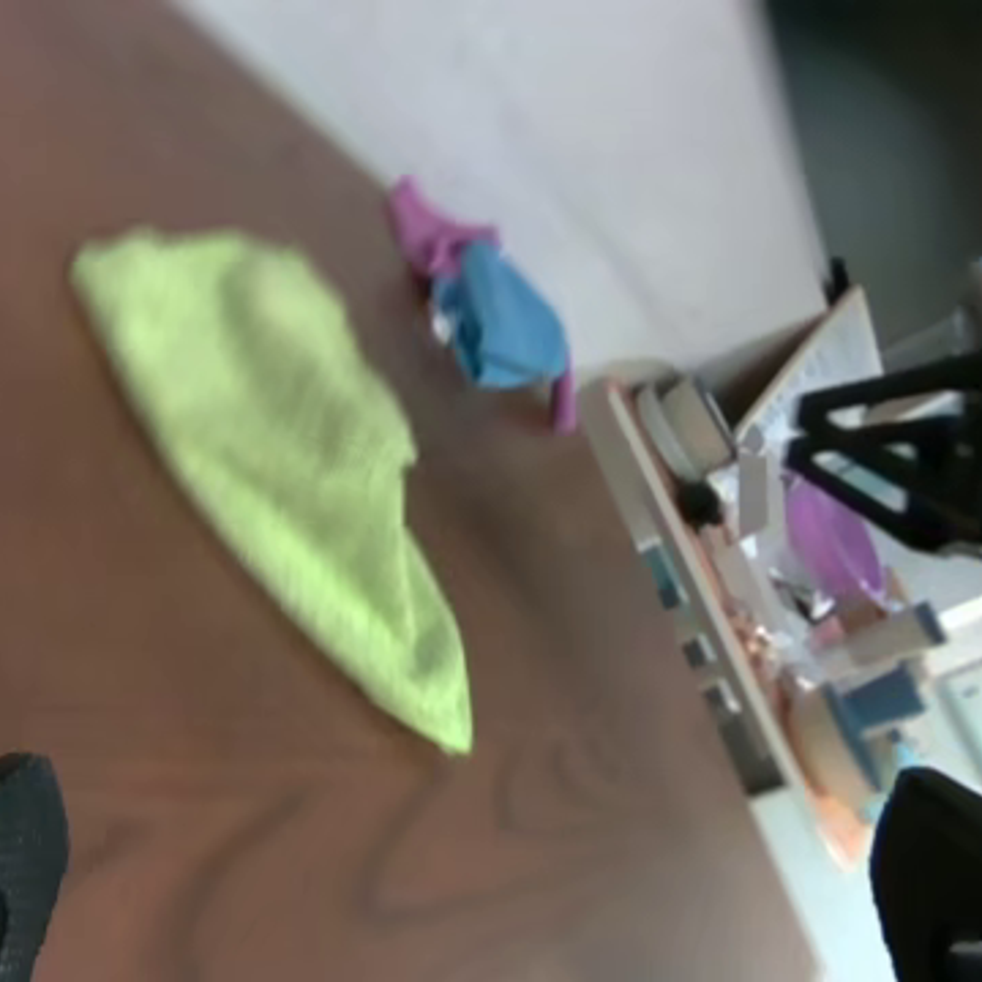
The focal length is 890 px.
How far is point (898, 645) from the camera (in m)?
1.818
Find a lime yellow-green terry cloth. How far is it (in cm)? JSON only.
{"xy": [265, 405], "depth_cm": 42.4}
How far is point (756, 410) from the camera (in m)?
1.555
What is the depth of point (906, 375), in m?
0.346
